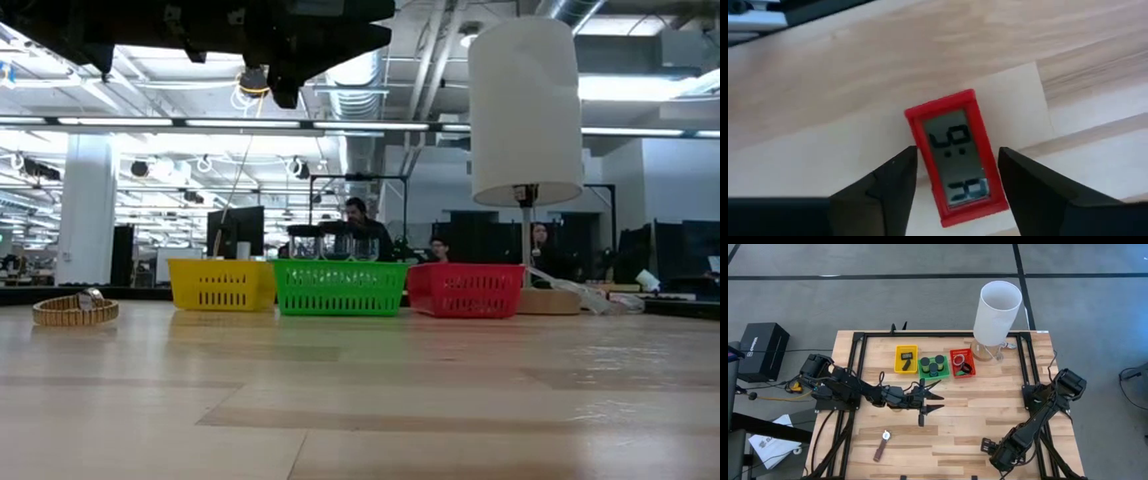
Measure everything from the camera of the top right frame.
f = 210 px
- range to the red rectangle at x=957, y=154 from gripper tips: 1.1 cm
